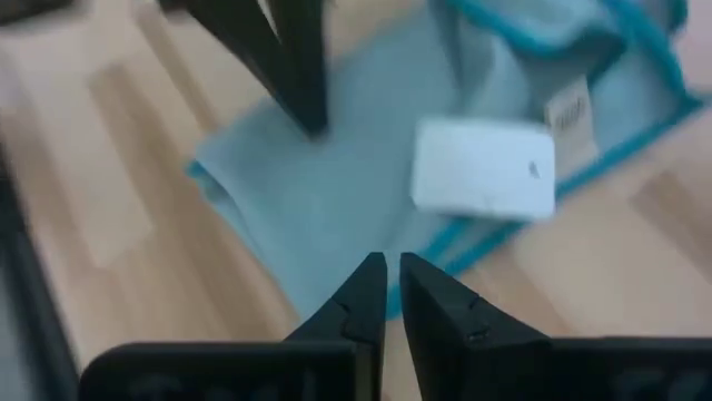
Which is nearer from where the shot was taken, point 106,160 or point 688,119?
point 688,119

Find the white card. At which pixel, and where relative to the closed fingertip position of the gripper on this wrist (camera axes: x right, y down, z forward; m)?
[484, 168], offset (0.037, -0.031, 0.025)

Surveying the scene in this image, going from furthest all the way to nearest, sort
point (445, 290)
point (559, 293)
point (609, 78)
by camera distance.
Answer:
point (609, 78)
point (559, 293)
point (445, 290)

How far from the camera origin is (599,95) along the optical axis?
6.40 inches

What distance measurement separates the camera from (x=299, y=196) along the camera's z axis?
0.549 feet

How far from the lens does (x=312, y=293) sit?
15.2 centimetres

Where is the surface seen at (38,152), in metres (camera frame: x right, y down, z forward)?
(-0.172, -0.027, 0.192)

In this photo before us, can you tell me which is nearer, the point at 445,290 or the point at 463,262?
the point at 445,290

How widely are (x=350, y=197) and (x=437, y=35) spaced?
9.9cm

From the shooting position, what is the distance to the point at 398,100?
178 millimetres

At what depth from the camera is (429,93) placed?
17.8 centimetres

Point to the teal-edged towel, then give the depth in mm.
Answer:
[334, 189], 167 mm

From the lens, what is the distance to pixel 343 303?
0.236ft

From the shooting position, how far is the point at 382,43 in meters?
0.191

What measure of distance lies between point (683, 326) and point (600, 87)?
0.340 ft

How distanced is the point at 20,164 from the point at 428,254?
21.8cm

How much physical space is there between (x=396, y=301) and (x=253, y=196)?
9.9 centimetres

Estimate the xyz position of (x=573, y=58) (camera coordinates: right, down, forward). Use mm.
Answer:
(100, -67, 166)

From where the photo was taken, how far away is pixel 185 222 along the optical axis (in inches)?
6.66
